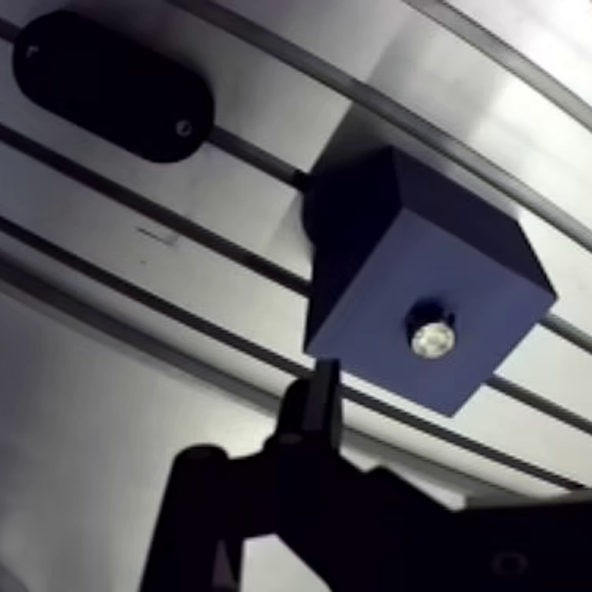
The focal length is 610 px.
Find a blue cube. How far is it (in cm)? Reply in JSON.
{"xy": [395, 252], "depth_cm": 22.0}
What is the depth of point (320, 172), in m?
0.274
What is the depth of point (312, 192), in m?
0.272
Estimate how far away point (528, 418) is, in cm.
36.6
